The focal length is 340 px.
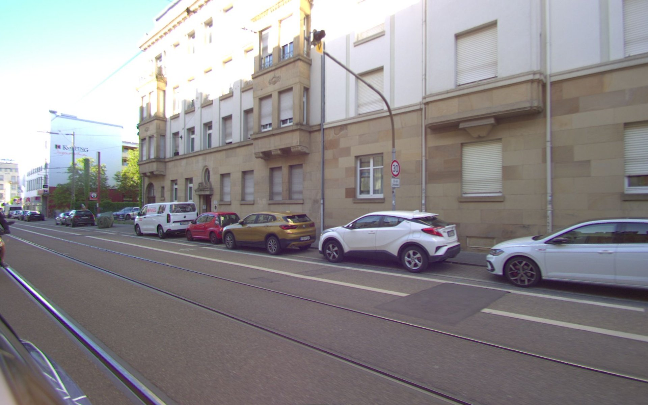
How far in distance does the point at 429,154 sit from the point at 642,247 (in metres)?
7.15

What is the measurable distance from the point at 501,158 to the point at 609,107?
2888 millimetres

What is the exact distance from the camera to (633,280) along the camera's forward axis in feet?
19.5

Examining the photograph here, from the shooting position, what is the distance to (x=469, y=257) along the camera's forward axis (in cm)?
1056

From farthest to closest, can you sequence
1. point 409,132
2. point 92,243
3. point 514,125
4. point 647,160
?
1. point 92,243
2. point 409,132
3. point 514,125
4. point 647,160

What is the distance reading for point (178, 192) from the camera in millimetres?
25528

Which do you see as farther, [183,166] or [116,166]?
[116,166]

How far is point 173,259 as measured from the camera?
10742 mm

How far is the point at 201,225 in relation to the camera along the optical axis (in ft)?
52.8

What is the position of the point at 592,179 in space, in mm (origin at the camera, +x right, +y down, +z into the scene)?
(7530, -589, 9286)

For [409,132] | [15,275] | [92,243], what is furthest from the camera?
[92,243]

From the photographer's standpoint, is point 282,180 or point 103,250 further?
point 282,180

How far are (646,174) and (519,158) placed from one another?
2896mm

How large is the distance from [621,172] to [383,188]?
7185mm

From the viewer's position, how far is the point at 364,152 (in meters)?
14.3

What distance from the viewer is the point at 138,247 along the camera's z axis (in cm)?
1426

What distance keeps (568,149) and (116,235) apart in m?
23.8

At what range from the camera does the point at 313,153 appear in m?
16.3

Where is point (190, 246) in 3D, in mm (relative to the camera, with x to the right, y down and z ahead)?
(-5835, 1991, 15236)

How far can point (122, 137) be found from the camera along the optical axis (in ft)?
214

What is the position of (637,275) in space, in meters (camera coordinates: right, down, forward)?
(5.58, 1.27, 5.90)

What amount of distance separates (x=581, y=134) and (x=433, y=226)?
516cm

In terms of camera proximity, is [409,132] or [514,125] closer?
[514,125]
